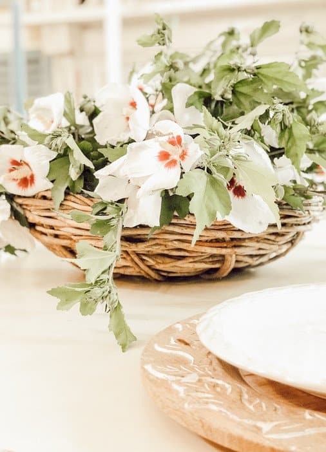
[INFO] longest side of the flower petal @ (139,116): 68 mm
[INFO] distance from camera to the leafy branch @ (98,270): 1036 mm
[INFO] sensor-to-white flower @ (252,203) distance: 1131 mm
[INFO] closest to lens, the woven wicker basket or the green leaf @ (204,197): the green leaf
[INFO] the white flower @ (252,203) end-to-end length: 116 mm
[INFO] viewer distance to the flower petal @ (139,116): 1180 mm
